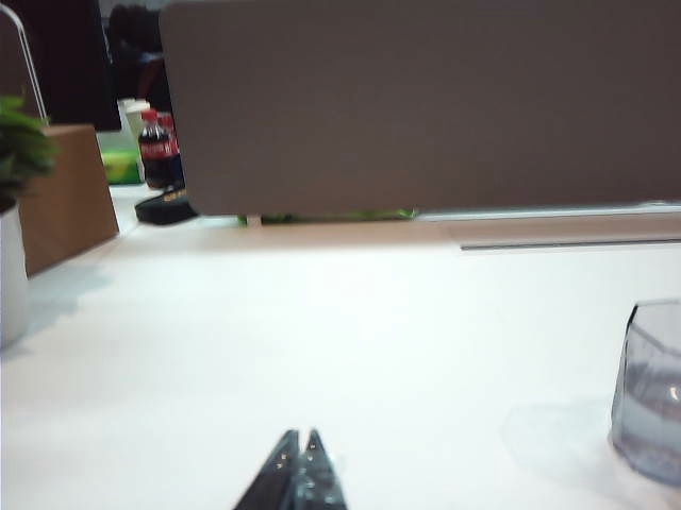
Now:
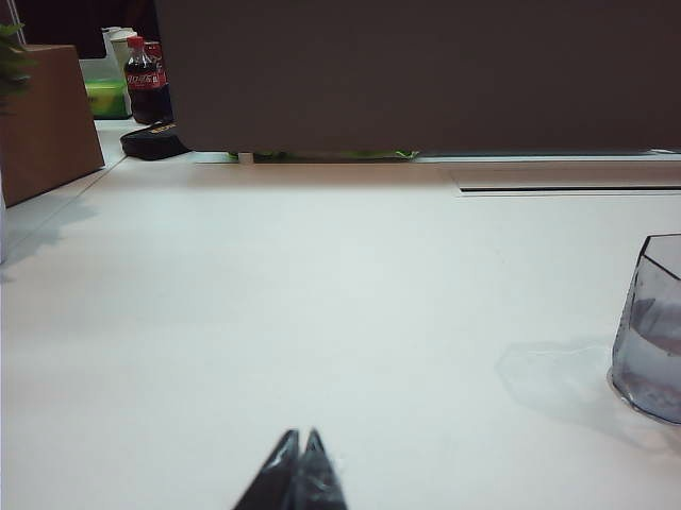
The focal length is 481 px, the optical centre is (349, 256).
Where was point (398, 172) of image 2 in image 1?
[400, 231]
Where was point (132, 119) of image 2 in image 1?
[145, 185]
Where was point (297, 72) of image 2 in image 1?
[301, 142]
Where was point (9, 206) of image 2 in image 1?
[30, 278]
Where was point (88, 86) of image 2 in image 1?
[104, 156]
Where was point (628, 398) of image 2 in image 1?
[629, 460]
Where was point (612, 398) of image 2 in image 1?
[613, 460]
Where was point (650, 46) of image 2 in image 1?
[635, 106]
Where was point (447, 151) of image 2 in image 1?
[447, 209]
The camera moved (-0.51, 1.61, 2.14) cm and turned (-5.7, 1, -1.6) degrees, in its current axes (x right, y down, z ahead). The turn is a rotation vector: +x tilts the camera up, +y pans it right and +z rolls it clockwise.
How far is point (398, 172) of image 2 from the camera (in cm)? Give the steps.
Same point in image 1: (400, 231)
Lens distortion: small
Without the rotation = (400, 231) rotated by (5.7, -1, 1.6) degrees = (393, 184)
Shift in y = 184 - 172 = 12 px
Pixels from centre = 184 - 256 = -72 px
Depth = (focal length × move down - pixels from centre × move ahead) / shift = (481 × 1.61 - (-72) × 2.14) / 12 = (774.41 - (-154.08)) / 12 = 928.49 / 12 = 77.4 cm
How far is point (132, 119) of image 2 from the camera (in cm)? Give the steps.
Same point in image 1: (145, 185)
Lens distortion: small
Without the rotation = (145, 185) rotated by (5.7, -1, 1.6) degrees = (133, 128)
Shift in y = 128 - 119 = 9 px, too small to triangulate
Depth ≈ 110.0 cm
